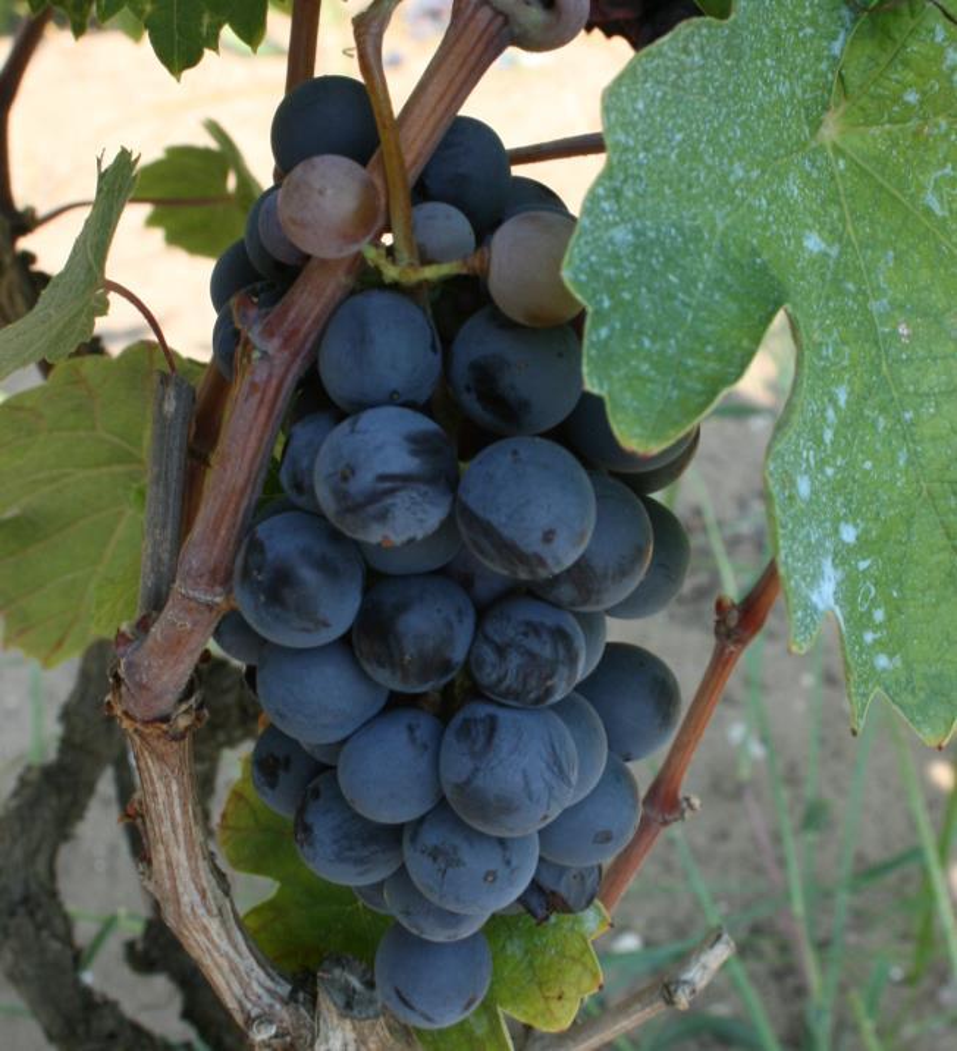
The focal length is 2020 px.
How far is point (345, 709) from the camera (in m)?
0.269
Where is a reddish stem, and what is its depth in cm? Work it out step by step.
Position in the image: (692, 727)
Endpoints: (609, 909), (771, 562)
Apparent size = √((771 − 609)² + (909 − 562)²) = 383 px
Actual size ≈ 6.3 cm
Distance from the camera = focal length × actual size ÷ apparent size = 2020 × 6.3 ÷ 383 = 33.2 cm
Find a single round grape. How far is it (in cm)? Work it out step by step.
Position in the image: (526, 508)
Endpoints: (495, 444), (557, 571)
Apparent size = √((557 − 495)² + (571 − 444)²) = 141 px
Actual size ≈ 1.8 cm
Distance from the camera = focal length × actual size ÷ apparent size = 2020 × 1.8 ÷ 141 = 25.8 cm
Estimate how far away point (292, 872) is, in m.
0.323
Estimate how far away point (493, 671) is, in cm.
26.7
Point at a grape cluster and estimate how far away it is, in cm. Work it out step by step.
Position in the image: (446, 576)
Endpoints: (358, 84), (476, 1001)
Apparent size = √((476 − 358)² + (1001 − 84)²) = 925 px
Actual size ≈ 12.3 cm
Distance from the camera = focal length × actual size ÷ apparent size = 2020 × 12.3 ÷ 925 = 26.9 cm
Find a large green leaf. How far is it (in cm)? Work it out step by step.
Position in the image: (354, 929)
Endpoints: (222, 847), (580, 1000)
Apparent size = √((580 − 222)² + (1000 − 847)²) = 389 px
Actual size ≈ 6.2 cm
Distance from the camera = focal length × actual size ÷ apparent size = 2020 × 6.2 ÷ 389 = 32.2 cm
